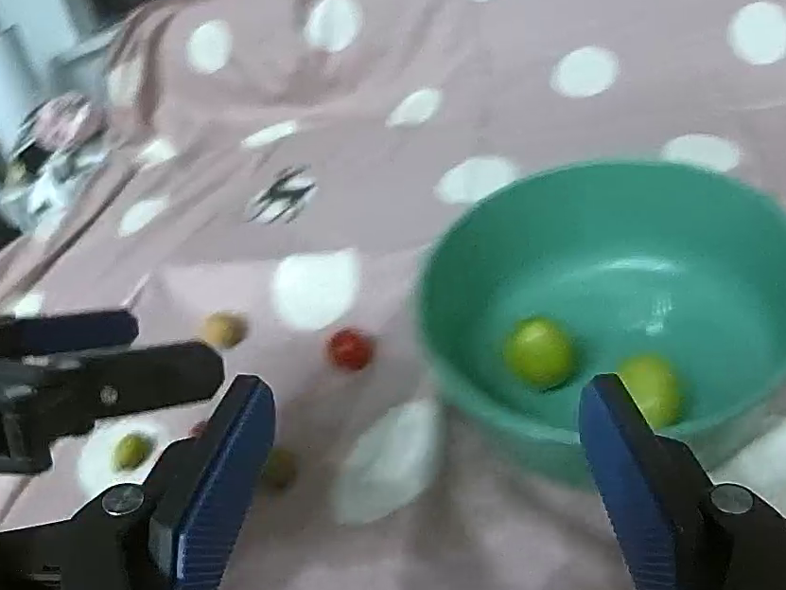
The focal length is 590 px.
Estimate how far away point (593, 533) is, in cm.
23.5
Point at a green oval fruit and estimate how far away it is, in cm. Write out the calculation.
Pixel: (541, 355)
Edge pixels: (518, 376), (563, 330)
Apparent size = √((563 - 518)² + (376 - 330)²) = 64 px
Actual size ≈ 3.4 cm
Depth = focal length · actual size / apparent size = 590 · 3.4 / 64 = 31.3 cm
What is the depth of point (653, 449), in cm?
9.0
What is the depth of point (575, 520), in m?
0.244
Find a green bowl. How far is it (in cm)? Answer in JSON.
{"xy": [683, 265], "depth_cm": 34.7}
